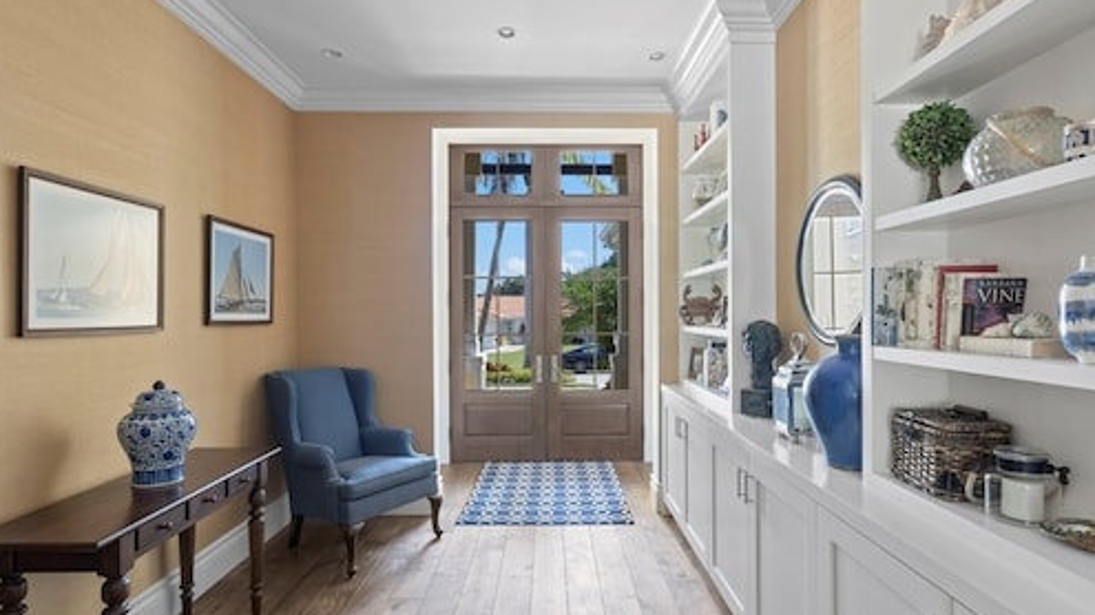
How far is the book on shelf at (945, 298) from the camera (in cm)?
160.7
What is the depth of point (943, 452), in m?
1.585
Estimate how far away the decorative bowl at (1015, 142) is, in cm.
138.3
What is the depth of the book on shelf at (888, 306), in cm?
179.1
